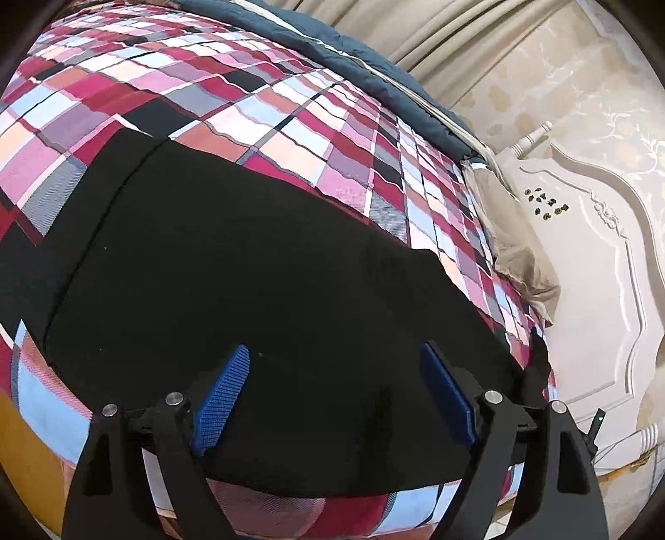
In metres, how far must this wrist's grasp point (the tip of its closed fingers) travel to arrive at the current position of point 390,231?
0.18

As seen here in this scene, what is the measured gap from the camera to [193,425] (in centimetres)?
5.9

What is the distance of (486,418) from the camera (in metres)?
0.06

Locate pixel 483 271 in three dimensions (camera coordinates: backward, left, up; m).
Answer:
(-0.440, -0.295, 0.011)

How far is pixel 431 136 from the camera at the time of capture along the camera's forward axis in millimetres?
718

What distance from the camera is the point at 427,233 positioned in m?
0.35

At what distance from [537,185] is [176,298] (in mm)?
1322

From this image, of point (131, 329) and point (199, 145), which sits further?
point (199, 145)

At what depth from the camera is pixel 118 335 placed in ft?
0.29

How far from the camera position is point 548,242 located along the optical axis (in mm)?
706

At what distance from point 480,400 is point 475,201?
0.74 metres

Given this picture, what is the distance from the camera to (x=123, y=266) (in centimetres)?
10.1

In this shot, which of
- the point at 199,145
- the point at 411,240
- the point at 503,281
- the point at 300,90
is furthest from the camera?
the point at 503,281

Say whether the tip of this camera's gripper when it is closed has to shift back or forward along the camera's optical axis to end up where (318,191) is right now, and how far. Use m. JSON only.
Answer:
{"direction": "forward", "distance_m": 0.107}

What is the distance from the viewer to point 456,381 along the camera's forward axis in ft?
0.26

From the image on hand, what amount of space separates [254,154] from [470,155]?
869 millimetres

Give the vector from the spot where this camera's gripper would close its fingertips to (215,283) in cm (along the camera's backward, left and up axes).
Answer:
(-0.1, 6.6, 3.1)

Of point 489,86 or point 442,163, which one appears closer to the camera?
point 442,163

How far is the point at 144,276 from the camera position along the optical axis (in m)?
0.11

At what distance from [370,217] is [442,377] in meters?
0.21

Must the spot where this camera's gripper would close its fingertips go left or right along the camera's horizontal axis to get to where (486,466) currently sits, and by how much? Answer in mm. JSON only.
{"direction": "right", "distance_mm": 37}

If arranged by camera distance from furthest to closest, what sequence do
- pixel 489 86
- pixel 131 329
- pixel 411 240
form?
pixel 489 86
pixel 411 240
pixel 131 329

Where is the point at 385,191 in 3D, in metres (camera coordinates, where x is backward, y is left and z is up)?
(-0.330, -0.070, 0.117)

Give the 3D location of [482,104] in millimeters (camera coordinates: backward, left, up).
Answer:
(-1077, -898, 1047)

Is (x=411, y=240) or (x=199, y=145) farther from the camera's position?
(x=411, y=240)

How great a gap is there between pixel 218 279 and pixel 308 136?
0.24 meters

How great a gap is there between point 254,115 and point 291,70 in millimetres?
302
